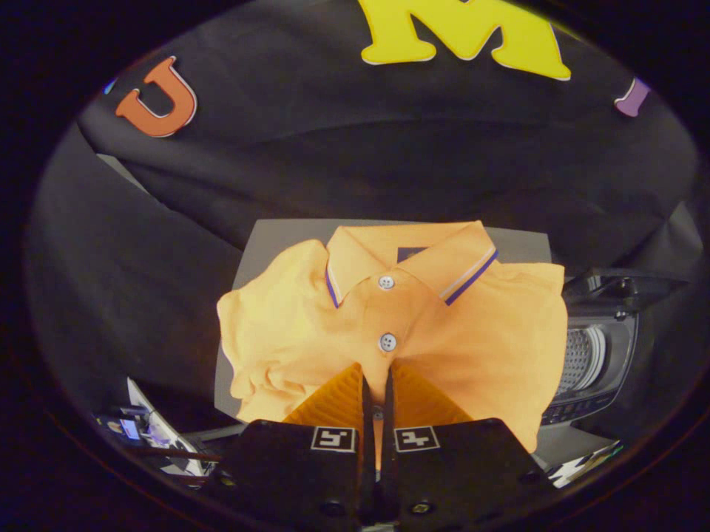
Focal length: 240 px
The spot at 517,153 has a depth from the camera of 44.5 cm.
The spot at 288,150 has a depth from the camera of 53.9 cm.
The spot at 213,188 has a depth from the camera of 70.5 cm.
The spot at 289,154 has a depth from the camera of 55.3 cm.
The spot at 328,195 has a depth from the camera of 76.3 cm.
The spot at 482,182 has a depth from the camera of 60.7 cm.
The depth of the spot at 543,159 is 43.1 cm.
